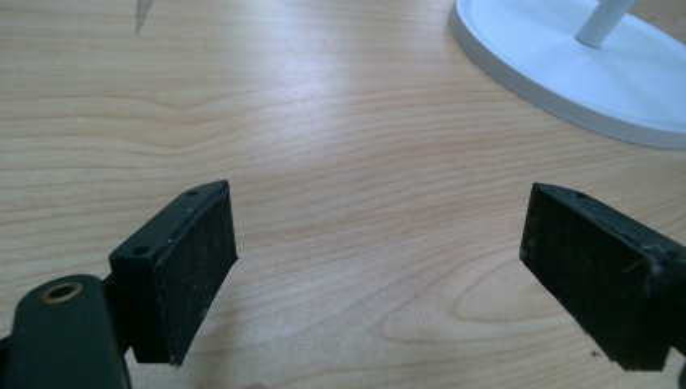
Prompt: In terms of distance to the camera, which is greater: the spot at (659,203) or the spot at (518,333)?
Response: spot at (659,203)

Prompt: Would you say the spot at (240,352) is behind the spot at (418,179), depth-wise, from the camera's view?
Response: no

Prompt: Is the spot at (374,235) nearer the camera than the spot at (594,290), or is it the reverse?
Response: spot at (594,290)

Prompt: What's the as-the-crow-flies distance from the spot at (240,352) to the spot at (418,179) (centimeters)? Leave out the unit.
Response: 10.0

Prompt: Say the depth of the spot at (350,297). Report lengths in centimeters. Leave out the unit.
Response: 11.8

